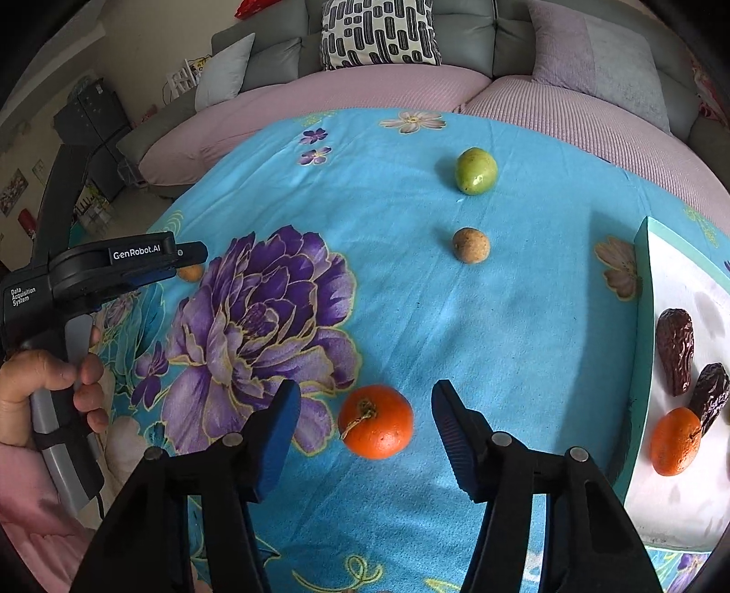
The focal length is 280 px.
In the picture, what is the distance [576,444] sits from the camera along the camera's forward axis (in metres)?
0.100

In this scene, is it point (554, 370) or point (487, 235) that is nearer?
point (554, 370)

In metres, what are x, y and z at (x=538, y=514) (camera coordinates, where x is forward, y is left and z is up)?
(0.088, -0.084, -0.096)

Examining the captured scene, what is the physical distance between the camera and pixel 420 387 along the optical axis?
138 mm

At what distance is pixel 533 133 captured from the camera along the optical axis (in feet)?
0.802

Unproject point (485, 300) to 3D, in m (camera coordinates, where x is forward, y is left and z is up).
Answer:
(0.154, -0.072, 0.008)

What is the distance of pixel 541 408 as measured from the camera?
0.115m

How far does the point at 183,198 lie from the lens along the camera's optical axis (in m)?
0.305

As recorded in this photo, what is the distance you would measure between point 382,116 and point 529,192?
23.7 cm

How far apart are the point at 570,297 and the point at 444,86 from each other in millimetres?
547

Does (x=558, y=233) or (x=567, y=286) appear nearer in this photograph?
(x=567, y=286)

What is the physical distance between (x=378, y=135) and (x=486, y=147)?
12.7 cm

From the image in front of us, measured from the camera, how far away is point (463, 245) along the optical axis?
0.521 feet

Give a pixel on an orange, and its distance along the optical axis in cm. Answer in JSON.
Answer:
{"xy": [375, 421], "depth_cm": 11.0}

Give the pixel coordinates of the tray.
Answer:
(641, 319)

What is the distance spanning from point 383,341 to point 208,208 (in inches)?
10.35

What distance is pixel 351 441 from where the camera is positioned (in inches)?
4.38

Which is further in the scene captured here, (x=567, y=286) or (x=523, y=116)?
(x=523, y=116)

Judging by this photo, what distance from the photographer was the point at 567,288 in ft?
0.476
